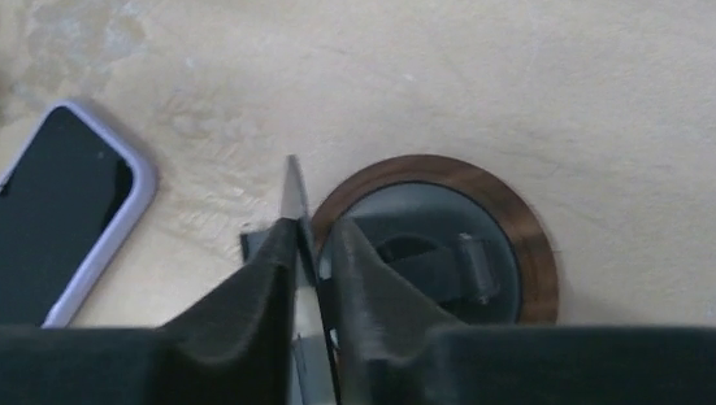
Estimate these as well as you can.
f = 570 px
viewer distance to the phone stand at <426, 218> ... 0.190 m
depth gap the point at <228, 204> vs the point at <690, 52> ... 0.048 m
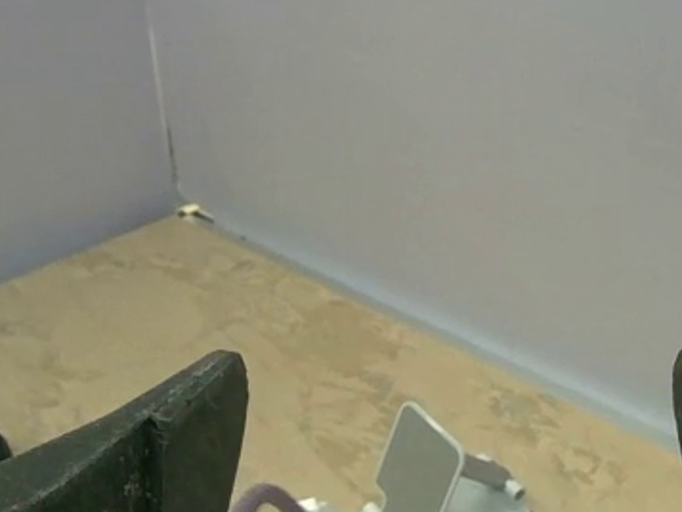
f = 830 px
viewer distance to the point at <148, 172> ... 0.993 m
depth gap the point at <379, 348> vs the point at <614, 178> ... 0.154 m
